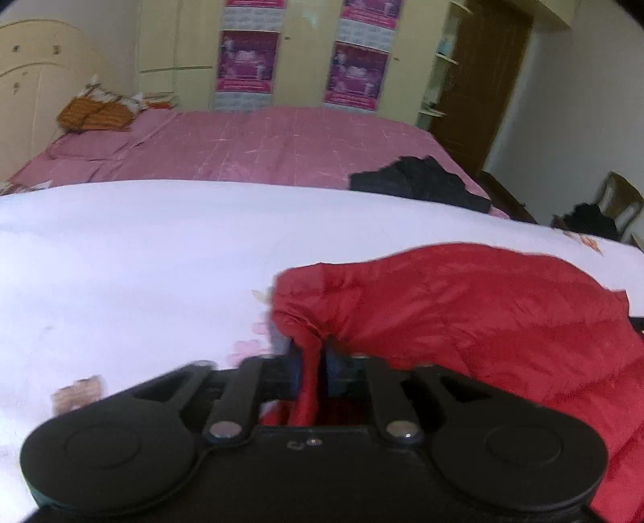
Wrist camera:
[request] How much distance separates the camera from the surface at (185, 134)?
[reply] About 1083 mm.
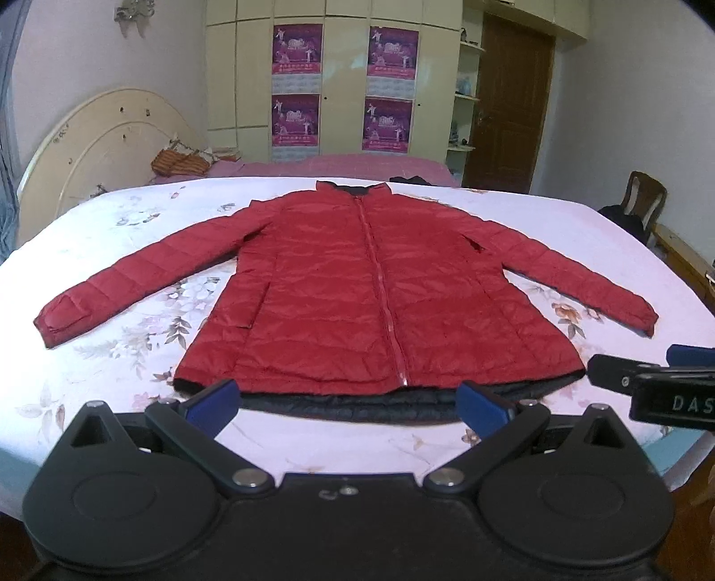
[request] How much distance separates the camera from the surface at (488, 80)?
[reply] About 2372 mm.
